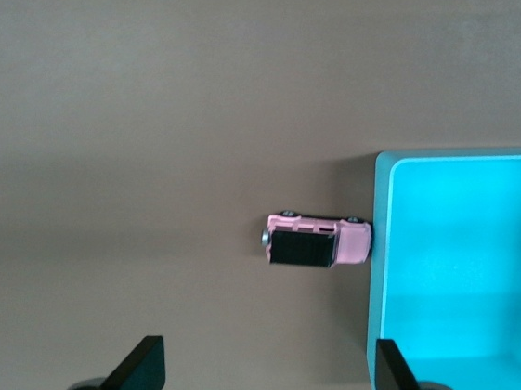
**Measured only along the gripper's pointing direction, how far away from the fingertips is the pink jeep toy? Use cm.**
24.1cm

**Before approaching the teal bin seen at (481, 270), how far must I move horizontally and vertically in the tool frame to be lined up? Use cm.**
right by 25.6cm, down by 5.0cm

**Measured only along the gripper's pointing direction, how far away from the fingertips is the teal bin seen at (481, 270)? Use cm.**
29.9cm

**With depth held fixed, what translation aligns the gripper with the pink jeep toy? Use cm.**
right by 1.4cm, up by 0.3cm

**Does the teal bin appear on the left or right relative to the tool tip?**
right

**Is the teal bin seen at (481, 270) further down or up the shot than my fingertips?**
up

